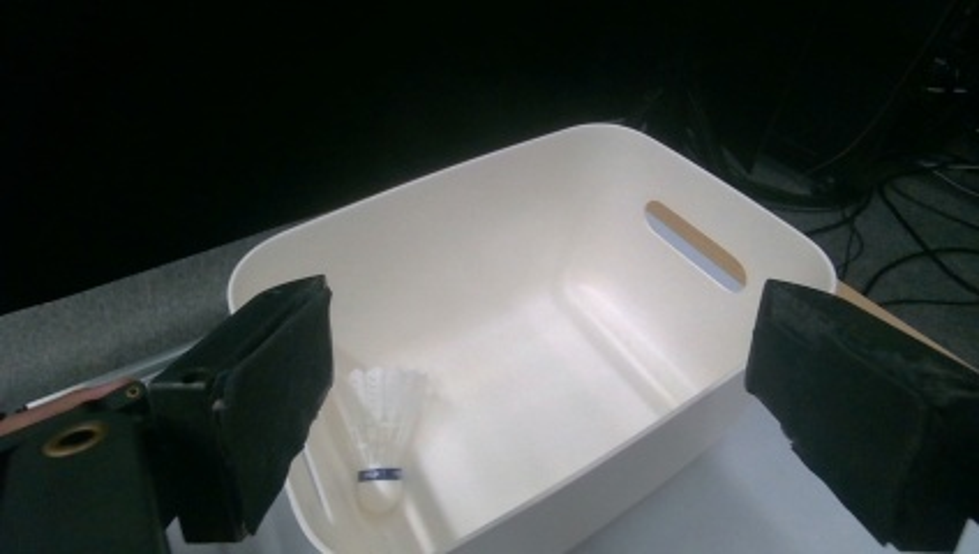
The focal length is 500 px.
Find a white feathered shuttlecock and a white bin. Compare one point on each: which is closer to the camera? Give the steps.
White feathered shuttlecock: pixel (386, 388), depth ~ 30.3 cm
White bin: pixel (516, 282), depth ~ 38.8 cm
Compare the depths: 30.3 < 38.8
Answer: white feathered shuttlecock
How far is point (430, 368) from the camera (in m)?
0.371
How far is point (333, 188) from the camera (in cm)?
131.6
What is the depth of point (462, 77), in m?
1.266
